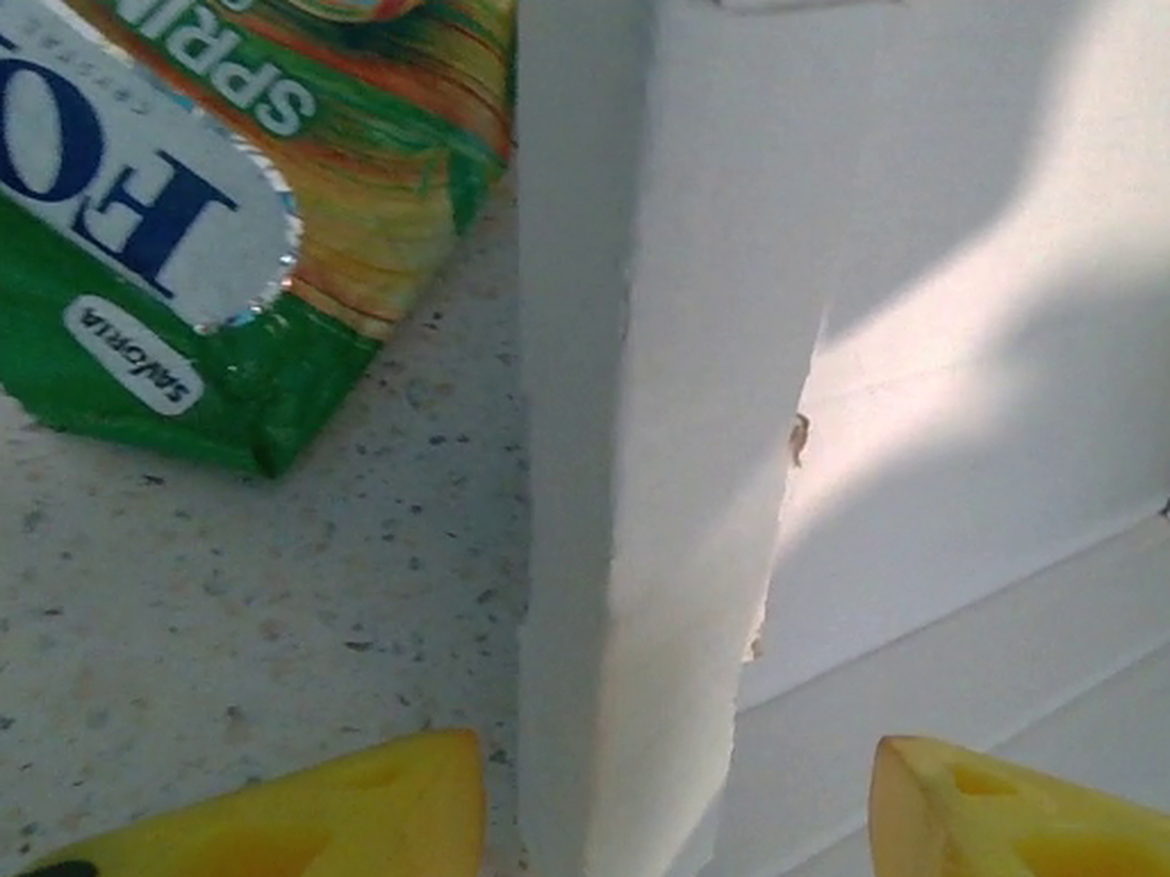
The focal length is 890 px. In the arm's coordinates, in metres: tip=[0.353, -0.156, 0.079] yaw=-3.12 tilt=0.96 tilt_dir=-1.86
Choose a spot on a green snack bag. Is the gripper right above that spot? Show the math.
Green snack bag: at (187, 165)
Spot straight below the gripper: (522, 809)
Gap right in the picture ≈ -0.068 m
Gap up in the picture ≈ 0.092 m
Picture right, in the arm's axes = (cos(yaw), sin(yaw)) = (cos(-3.12), sin(-3.12)) = (-1.000, -0.022)
Picture up, in the arm's axes = (-sin(yaw), cos(yaw)) = (0.022, -1.000)
Move = gap right · picture right + gap up · picture up = -0.068 · (-1.000, -0.022) + 0.092 · (0.022, -1.000) = (0.070, -0.091) m
Target = tip + move = (0.353, -0.156) + (0.070, -0.091) = (0.423, -0.247) m
Length of the move = √(0.070² + (-0.091)²) = 0.115 m
Lined up (within 0.02 m)? 0.115 ≥ 0.02, so no
